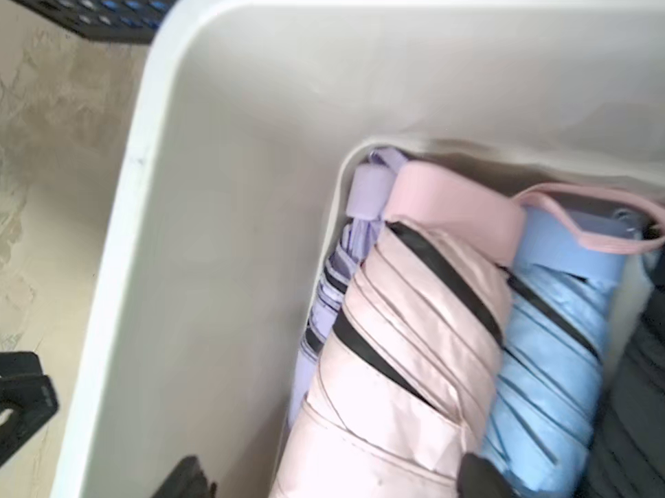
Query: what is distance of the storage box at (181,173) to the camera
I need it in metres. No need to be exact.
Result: 0.13 m
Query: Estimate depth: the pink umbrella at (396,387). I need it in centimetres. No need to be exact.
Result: 16 cm
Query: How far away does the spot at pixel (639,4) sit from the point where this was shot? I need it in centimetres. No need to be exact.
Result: 9 cm
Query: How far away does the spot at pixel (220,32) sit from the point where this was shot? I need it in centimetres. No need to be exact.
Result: 12 cm
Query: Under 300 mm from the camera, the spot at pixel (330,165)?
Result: yes
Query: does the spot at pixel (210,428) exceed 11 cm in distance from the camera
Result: yes
